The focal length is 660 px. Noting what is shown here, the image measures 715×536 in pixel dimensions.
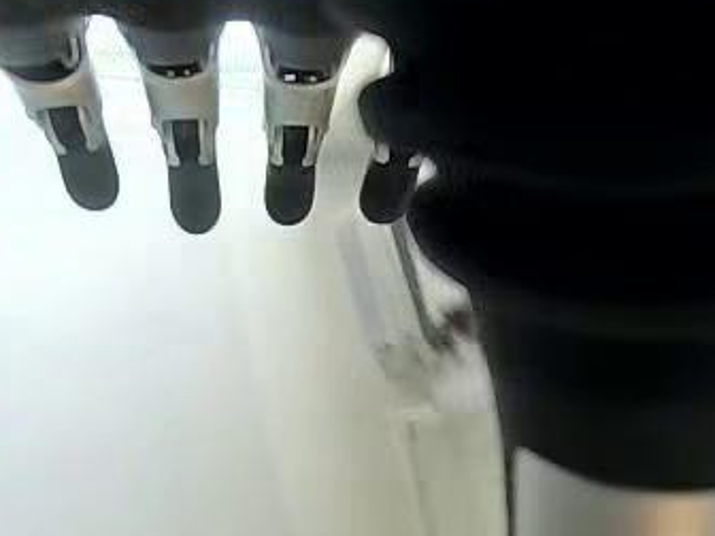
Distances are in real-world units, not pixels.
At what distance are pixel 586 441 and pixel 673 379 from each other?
1.1 centimetres

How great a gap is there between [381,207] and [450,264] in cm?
7.6

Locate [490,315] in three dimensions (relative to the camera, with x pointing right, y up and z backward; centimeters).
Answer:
(1.4, -0.5, -7.1)

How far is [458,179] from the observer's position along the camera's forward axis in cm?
7.0

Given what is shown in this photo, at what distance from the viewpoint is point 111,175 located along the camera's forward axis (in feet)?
0.591

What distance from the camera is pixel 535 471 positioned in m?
0.076

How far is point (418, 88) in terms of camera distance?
0.211 feet

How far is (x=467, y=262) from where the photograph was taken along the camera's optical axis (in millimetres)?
70

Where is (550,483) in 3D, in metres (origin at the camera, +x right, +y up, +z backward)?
(0.022, -0.025, -0.076)

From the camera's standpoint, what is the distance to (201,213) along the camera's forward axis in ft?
0.679

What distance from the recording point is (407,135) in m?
0.067

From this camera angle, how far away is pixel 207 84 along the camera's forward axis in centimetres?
13.4

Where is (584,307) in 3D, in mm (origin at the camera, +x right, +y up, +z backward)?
(20, -4, -62)

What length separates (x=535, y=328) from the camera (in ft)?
0.222
